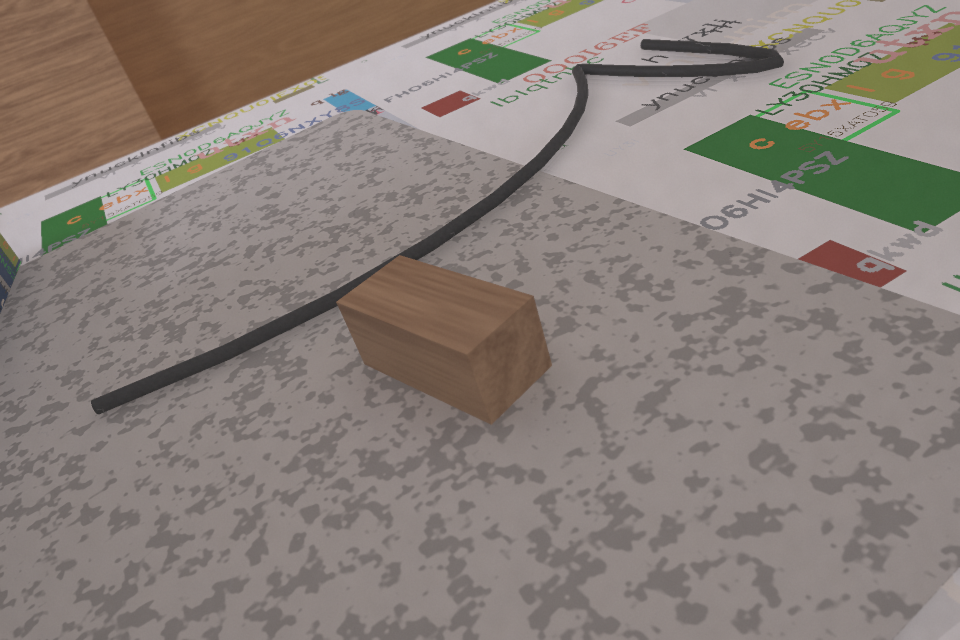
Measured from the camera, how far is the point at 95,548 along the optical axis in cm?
19.0

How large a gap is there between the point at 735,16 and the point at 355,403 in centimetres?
29.7

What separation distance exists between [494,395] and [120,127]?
2.387 metres

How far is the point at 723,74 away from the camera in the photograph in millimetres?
322

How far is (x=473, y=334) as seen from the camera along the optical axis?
18.1 cm

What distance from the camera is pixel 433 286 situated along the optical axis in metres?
0.203

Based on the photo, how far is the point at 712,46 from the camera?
344 millimetres

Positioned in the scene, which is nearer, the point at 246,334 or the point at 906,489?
the point at 906,489

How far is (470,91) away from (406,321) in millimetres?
236

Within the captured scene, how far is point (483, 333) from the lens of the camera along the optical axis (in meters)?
0.180

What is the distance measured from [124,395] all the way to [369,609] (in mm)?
127

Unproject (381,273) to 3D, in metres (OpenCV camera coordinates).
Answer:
(-0.028, -0.013, 0.216)

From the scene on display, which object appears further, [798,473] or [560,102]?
[560,102]

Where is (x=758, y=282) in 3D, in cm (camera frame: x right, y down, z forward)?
(7.6, -1.0, 20.6)

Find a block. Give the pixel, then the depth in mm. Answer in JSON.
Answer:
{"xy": [448, 335], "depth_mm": 183}

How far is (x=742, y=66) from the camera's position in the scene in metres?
0.317

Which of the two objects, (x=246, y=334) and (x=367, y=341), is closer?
(x=367, y=341)

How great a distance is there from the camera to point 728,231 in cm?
23.0
